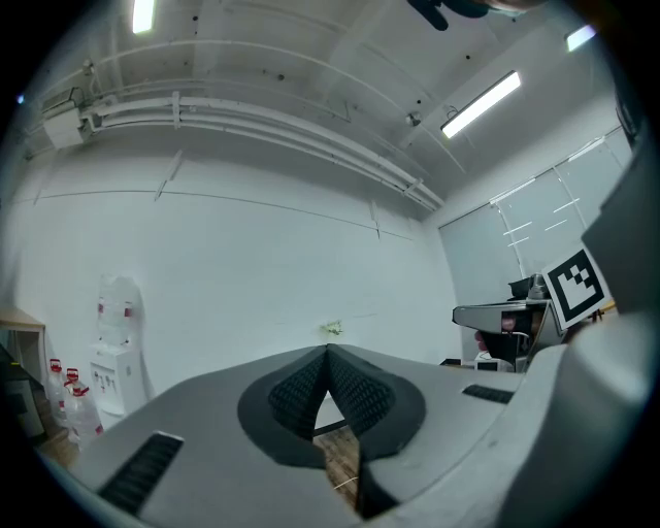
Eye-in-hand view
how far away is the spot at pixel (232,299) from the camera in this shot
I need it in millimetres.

1063 mm from the camera.

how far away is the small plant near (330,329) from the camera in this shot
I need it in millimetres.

Estimated at 1262 mm.

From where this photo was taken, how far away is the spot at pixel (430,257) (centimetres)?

It's about 265.6 cm away.

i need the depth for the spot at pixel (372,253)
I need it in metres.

I'd say 1.918 m.

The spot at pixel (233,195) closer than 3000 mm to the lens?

Yes

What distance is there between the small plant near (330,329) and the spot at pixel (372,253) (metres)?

My estimate is 1.089 m.

